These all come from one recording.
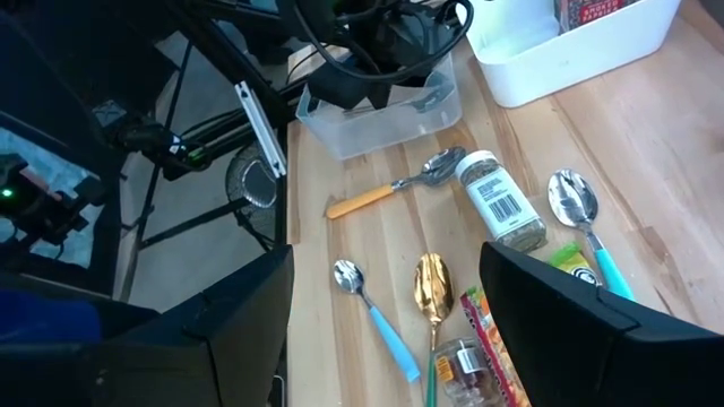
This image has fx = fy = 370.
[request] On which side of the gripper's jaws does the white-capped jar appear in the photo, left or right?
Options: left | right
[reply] right
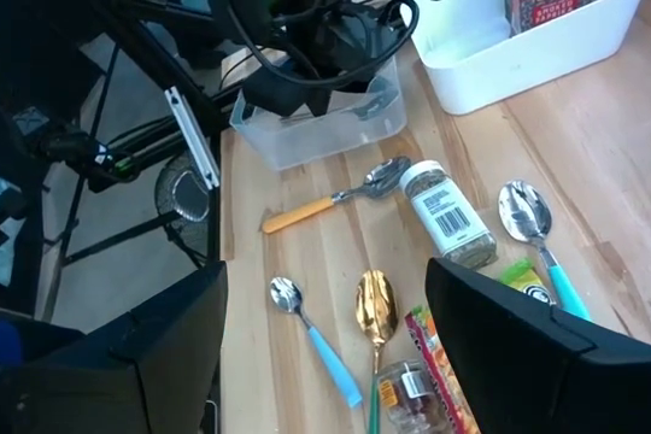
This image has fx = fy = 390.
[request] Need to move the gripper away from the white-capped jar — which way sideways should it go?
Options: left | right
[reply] left
